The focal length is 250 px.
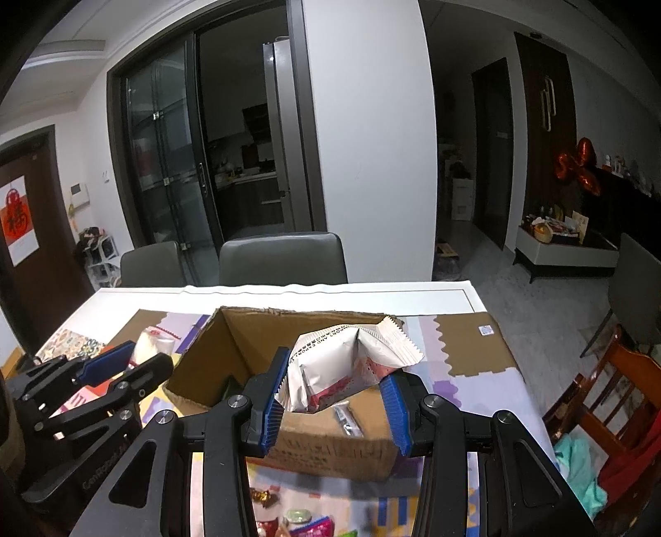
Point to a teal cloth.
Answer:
[580,468]

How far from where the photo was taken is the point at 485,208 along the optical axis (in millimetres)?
2657

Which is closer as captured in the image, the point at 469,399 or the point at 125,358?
the point at 125,358

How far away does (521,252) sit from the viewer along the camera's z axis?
1841 millimetres

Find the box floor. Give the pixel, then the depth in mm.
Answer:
[376, 415], 309 mm

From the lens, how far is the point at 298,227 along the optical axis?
158.3 cm

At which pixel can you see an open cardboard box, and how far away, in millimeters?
(207,372), 275 millimeters

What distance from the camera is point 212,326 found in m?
0.294

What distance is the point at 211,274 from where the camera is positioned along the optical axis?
1.752 m

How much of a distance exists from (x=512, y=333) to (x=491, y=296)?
1.334 ft

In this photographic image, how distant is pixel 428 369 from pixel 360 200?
1039mm

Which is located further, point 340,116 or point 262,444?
point 340,116

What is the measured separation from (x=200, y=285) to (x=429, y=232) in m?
1.684

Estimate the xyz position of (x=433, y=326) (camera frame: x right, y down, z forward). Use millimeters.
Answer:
(192, 82, 463)

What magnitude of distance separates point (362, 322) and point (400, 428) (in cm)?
21.1

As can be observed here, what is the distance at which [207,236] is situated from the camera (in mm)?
1589

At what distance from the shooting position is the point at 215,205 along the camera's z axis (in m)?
1.436

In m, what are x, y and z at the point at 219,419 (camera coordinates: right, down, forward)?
(-0.035, 0.041, 0.063)

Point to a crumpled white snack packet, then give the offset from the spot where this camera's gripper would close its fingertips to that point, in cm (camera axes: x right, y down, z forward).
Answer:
(351,364), offset (0.6, -0.6, -3.4)

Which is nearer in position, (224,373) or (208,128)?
(224,373)

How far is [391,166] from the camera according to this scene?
1135 mm
